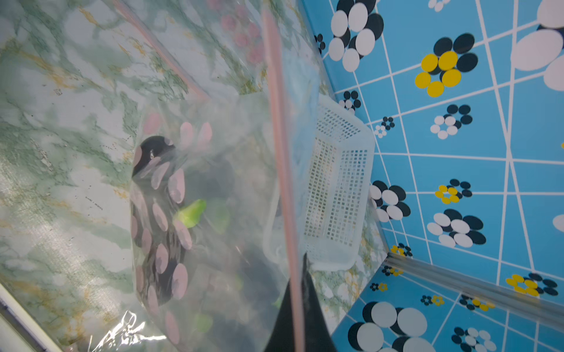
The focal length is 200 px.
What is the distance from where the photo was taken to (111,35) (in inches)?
13.20

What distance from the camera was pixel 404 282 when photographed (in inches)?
27.53

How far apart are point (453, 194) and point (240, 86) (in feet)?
1.93

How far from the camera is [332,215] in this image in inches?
22.08

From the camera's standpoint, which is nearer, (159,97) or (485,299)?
(159,97)

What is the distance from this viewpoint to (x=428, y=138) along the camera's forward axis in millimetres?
489

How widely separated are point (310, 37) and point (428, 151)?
0.45 m

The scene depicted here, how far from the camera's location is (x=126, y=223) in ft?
1.11

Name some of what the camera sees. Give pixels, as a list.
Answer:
- pink zipper strip (281,152)

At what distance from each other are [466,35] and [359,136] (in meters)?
0.27

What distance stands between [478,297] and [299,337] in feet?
2.56

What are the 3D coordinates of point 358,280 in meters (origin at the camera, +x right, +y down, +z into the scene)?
(0.228, 0.354, 0.689)

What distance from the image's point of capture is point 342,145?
1.901 feet

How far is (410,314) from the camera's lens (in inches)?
23.89

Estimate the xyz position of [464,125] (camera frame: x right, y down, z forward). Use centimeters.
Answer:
(37.0, -9.6, 42.7)

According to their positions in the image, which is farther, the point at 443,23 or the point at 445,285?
the point at 445,285

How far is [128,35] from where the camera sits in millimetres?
348

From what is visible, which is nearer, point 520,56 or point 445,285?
point 520,56
